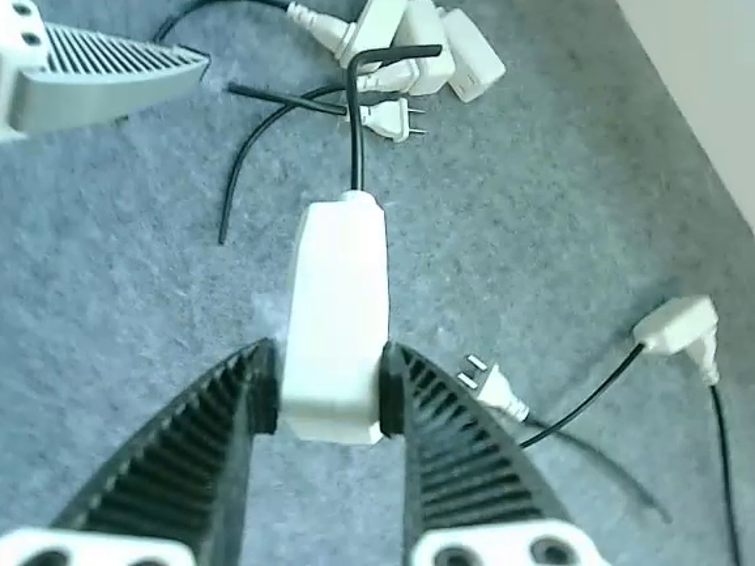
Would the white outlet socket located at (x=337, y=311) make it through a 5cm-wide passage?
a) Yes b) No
a
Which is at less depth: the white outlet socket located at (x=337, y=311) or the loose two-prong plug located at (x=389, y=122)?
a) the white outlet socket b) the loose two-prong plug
a
